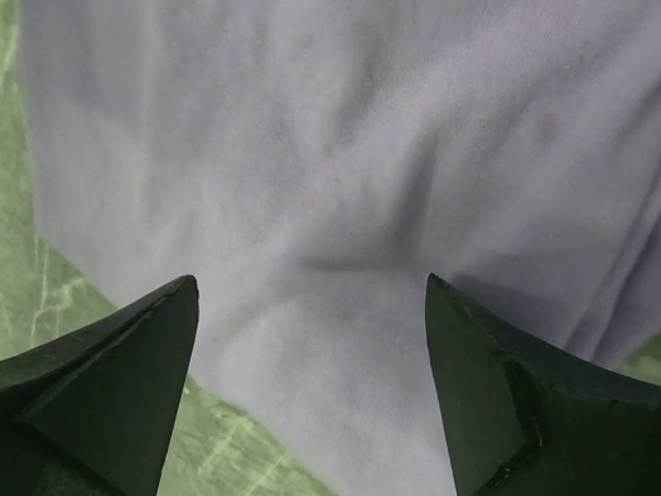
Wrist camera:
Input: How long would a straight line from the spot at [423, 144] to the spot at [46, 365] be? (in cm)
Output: about 11.0 centimeters
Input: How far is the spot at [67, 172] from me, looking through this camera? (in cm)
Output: about 28.5 centimeters
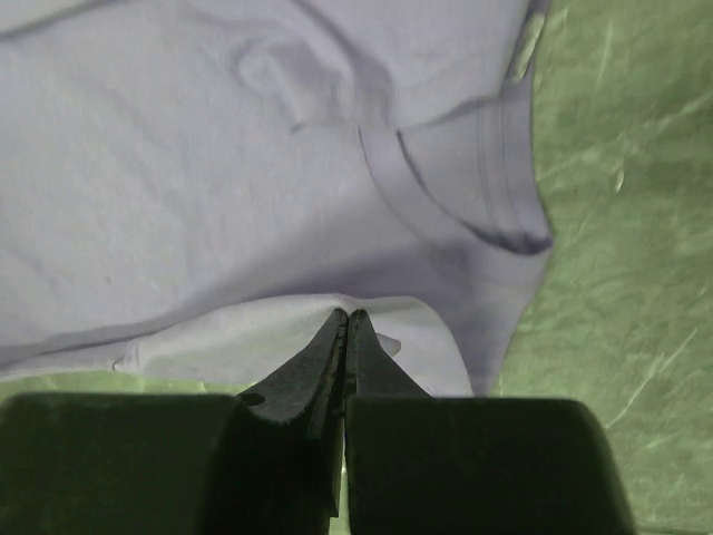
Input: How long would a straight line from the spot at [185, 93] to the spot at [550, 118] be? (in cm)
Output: about 19.5 centimeters
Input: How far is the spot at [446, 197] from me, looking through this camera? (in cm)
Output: about 24.1 centimeters
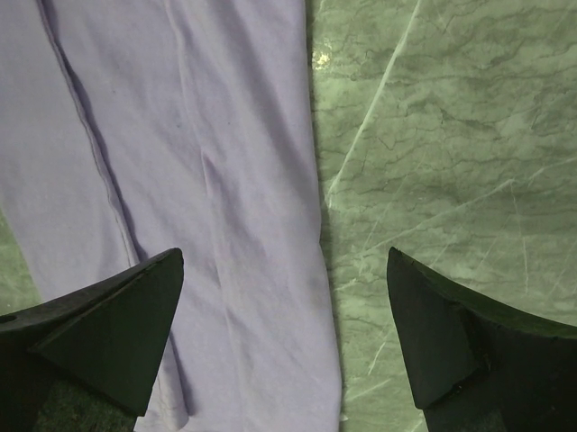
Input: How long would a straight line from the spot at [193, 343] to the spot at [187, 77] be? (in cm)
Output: about 20.2 centimeters
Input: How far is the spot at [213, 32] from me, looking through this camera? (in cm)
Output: about 20.0 centimeters
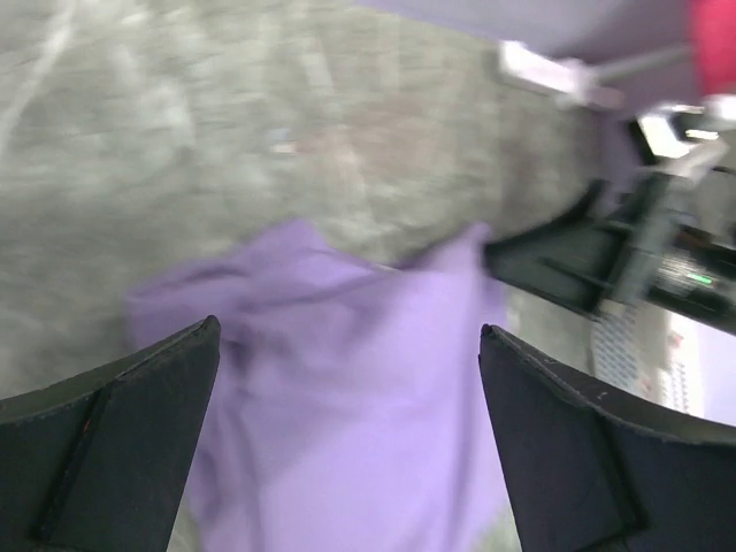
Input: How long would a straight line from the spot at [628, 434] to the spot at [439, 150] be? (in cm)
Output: about 33.1 centimeters
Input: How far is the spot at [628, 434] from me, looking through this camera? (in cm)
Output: about 6.5 centimeters
